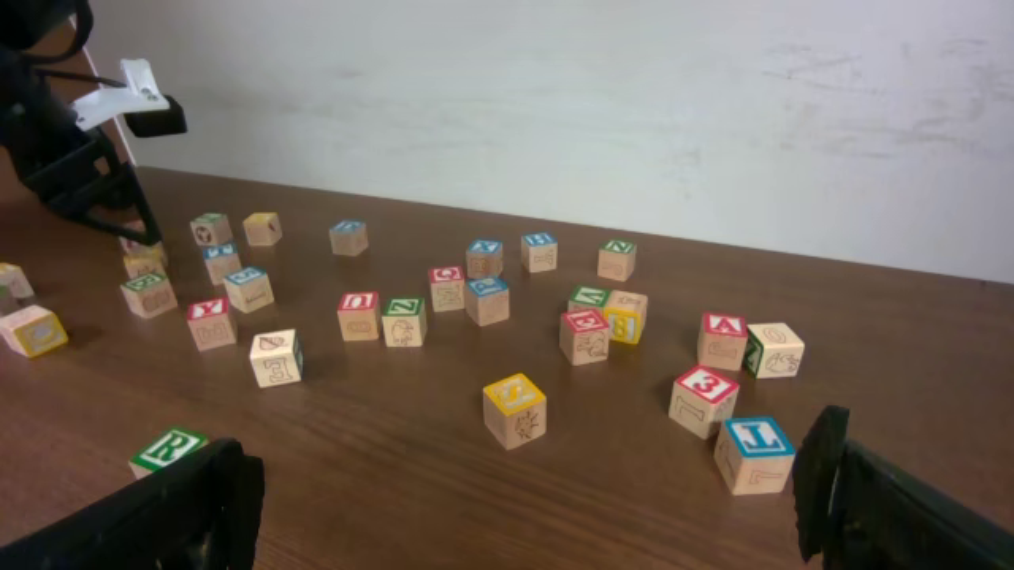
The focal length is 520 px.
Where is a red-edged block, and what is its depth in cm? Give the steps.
Position in the image: (705, 393)
Opposite edges: (688, 429), (715, 372)
Apparent size = sqrt((715 - 688)^2 + (429 - 372)^2) = 63 px
Physical size ≈ 4.1 cm
Distance from the camera = focal length * physical size / apparent size = 520 * 4.1 / 63 = 33.8 cm
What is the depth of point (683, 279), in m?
0.520
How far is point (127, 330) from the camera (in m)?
0.462
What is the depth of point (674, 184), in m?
0.583
